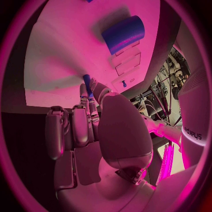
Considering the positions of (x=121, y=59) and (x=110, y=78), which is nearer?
(x=121, y=59)

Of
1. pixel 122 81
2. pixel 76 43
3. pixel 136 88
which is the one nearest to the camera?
pixel 76 43

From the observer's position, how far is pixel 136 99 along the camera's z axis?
4.963ft

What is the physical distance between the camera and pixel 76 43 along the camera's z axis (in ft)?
0.220

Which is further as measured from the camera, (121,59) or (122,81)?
(122,81)

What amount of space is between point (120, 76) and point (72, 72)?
0.483 feet

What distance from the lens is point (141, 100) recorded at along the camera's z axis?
1315mm

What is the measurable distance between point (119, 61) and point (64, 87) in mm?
151

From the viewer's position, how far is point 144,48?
4.18 inches

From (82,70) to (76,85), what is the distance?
1.89 inches

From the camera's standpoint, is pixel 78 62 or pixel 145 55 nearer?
pixel 78 62

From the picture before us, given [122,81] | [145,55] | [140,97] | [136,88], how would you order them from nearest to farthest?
[145,55], [122,81], [136,88], [140,97]

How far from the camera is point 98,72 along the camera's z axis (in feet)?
0.472

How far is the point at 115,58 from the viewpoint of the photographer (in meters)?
0.112

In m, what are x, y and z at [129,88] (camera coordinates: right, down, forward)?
(0.142, -0.080, 0.319)

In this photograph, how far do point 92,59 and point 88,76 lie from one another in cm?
3.3

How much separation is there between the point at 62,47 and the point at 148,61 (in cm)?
24.8

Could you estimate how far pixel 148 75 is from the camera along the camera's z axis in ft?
0.848

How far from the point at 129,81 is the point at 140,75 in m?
0.060

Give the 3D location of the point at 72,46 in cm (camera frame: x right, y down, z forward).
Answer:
(-5.1, -7.7, 6.9)

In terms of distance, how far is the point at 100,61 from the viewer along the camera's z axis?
0.119m

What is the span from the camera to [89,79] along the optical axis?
0.126 meters

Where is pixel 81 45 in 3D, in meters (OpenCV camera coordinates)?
(-0.037, -0.080, 0.074)
